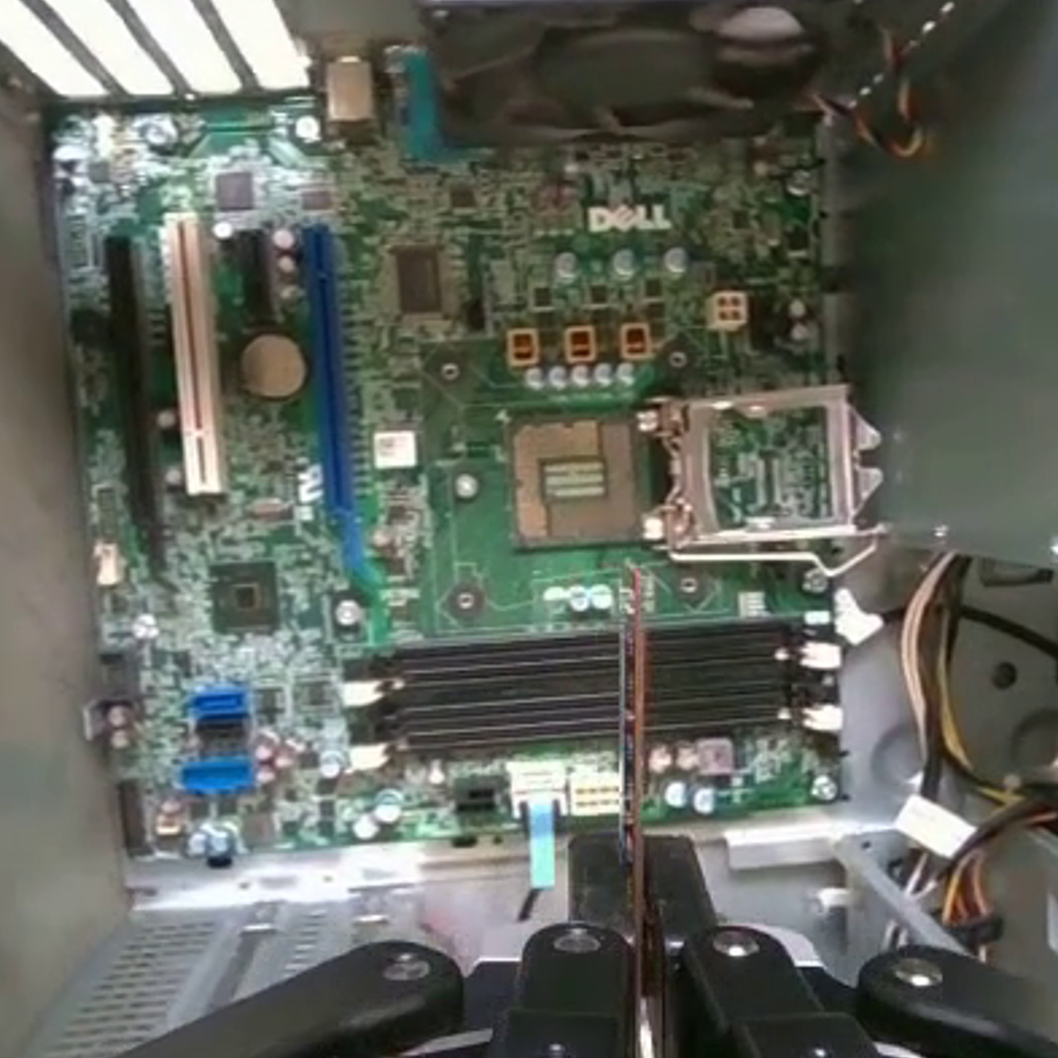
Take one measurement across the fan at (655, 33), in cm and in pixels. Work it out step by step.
True size ≈ 8.7 cm
Edges: (432, 33), (838, 33)
Size in the image = 838 - 432 = 406 px
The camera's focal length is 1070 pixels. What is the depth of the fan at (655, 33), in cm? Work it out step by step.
Depth = focal length · true size / size in the image = 1070 · 8.7 / 406 = 22.9 cm
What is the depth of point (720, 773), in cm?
36.6
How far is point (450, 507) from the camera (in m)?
0.351
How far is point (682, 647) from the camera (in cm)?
35.6
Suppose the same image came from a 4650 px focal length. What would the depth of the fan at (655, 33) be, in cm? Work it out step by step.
Depth = focal length · true size / size in the image = 4650 · 8.7 / 406 = 99.6 cm
